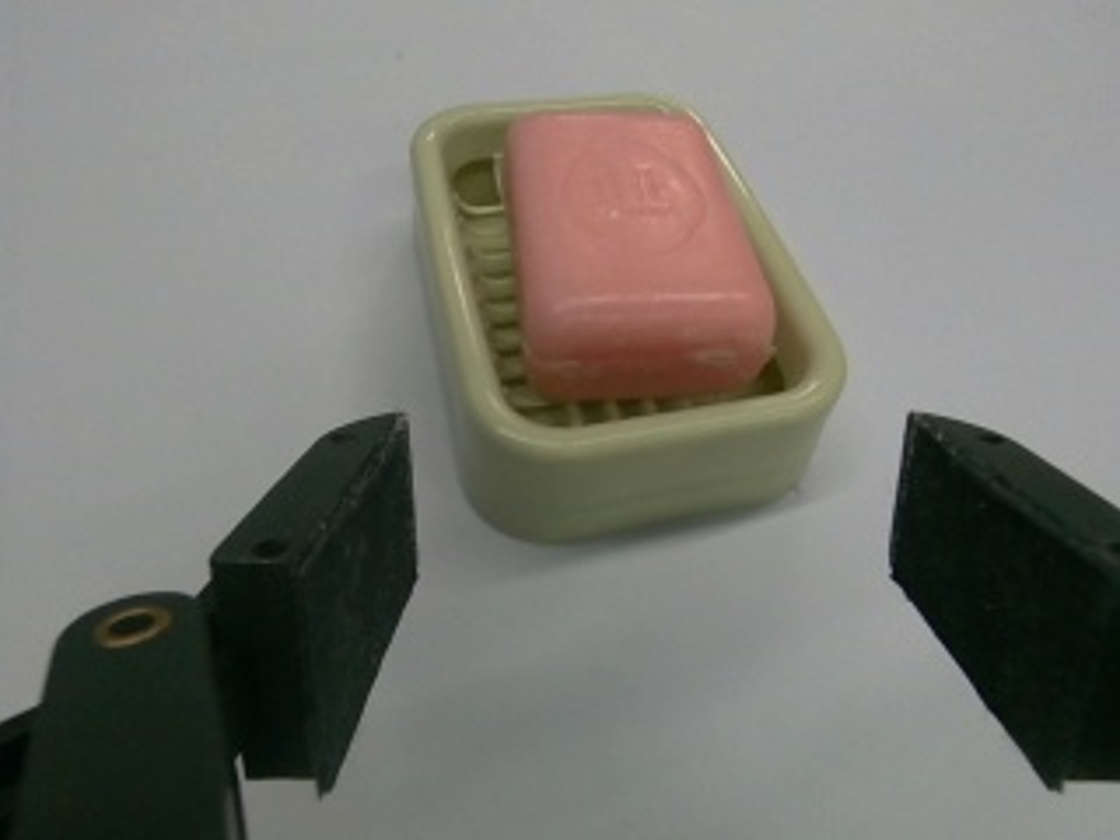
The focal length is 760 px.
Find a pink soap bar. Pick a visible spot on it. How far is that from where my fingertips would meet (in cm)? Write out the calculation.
Where the fingertips would meet: at (639, 470), depth ≈ 11.4 cm
Pink soap bar: at (642, 288), depth ≈ 15.7 cm
Ahead = object depth − fingertip depth = 15.7 − 11.4 = 4.3 cm
Right of the fingertips ≈ 0.4 cm
Down from the fingertips ≈ -3.5 cm
Total distance = √(ahead² + right² + down²) = √(4.3² + 0.4² + (-3.5)²) = 5.6 cm
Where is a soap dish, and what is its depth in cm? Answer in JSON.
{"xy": [593, 467], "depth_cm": 14.9}
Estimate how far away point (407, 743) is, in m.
0.14
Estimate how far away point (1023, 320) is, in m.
0.22
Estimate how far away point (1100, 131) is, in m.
0.29
